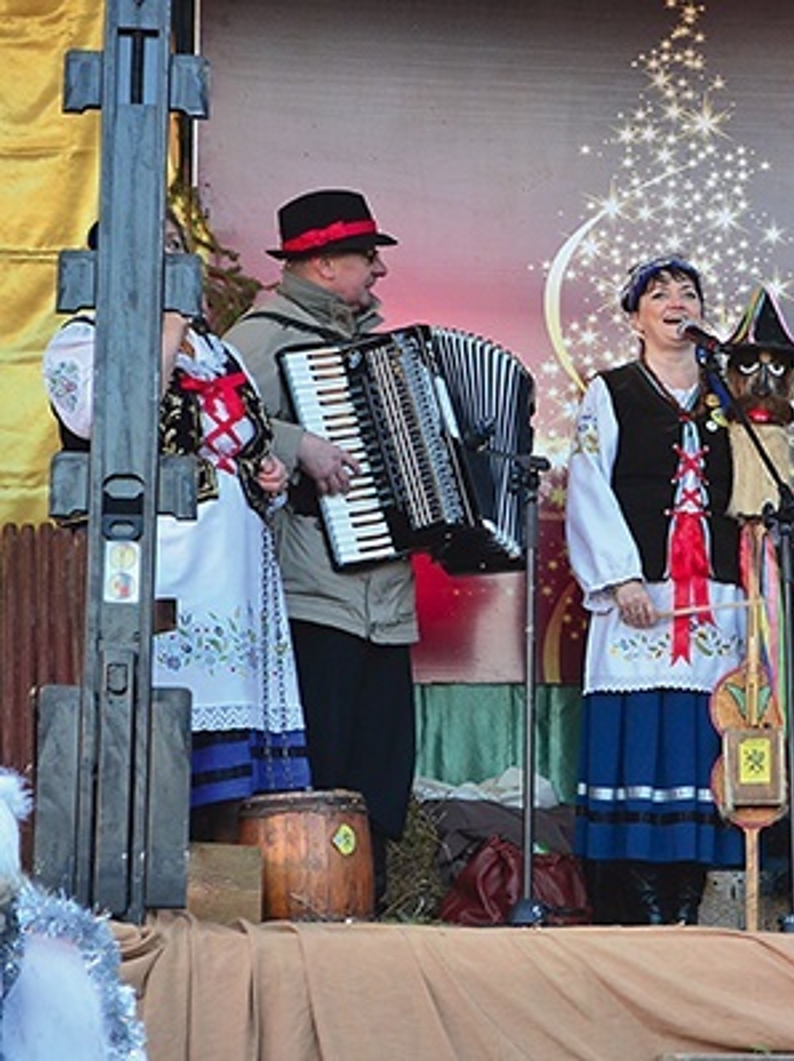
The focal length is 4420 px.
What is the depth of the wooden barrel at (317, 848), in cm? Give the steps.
Opposite edges: (241, 841), (373, 841)
True size ≈ 28.8 cm
Size in the image = 373 − 241 = 132 px
Depth = focal length × true size / size in the image = 4420 × 28.8 / 132 = 964.4 cm
